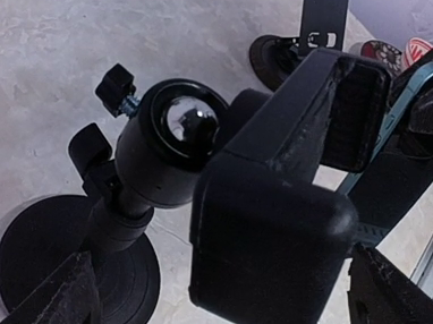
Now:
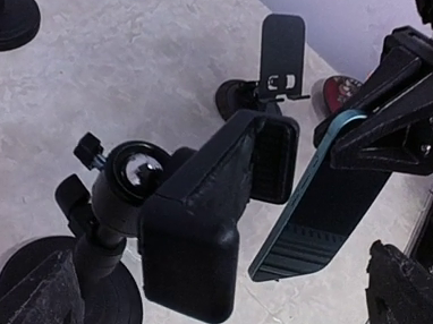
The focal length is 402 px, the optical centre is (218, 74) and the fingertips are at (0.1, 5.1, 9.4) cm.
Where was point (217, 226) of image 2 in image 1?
[330, 207]
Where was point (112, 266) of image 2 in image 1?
[133, 239]
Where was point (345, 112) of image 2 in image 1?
[427, 65]
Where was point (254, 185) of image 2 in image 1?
[327, 147]
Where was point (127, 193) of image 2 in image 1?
[168, 148]
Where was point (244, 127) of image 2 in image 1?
[330, 67]
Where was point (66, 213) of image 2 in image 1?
[81, 171]
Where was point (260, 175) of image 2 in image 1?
[336, 134]
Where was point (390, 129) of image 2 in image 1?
out of view
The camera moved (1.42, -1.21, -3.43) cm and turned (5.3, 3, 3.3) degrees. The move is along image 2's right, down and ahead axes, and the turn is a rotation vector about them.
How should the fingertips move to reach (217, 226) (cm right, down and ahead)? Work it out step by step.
In image 1: (330, 207)
Lens distortion: noticeable, but triangulation still works here
Corrected for the turn = (330, 207) rotated by (-5.3, -3, -3.3) degrees = (320, 241)
Parallax in x = 320 − 217 = 103 px
Pixels from centre = 320 − 218 = 102 px
Depth = (focal length × move right − pixels from centre × move ahead) ÷ parallax = (402 × 1.42 − 102 × (-3.43)) ÷ 103 = (570.84 − (-349.86)) ÷ 103 = 920.7 ÷ 103 = 8.9 cm
Right of the camera ≈ 0.0 cm
Down from the camera ≈ 3.6 cm
From the fingertips = (right, down, depth) − fingertips = (0.0, 3.6, 8.9) − (0.1, 5.1, 9.4) = (-0.1, -1.5, -0.5) cm
Between the fingers? maybe
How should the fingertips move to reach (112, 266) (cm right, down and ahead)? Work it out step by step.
In image 1: (133, 239)
Lens distortion: too large to triangulate
Depth ≈ 17.2 cm
Right of the camera ≈ -5.1 cm
Down from the camera ≈ 9.2 cm
From the fingertips = (right, down, depth) − fingertips = (-5.1, 9.2, 17.2) − (0.1, 5.1, 9.4) = (-5.2, 4.1, 7.8) cm
Between the fingers? no
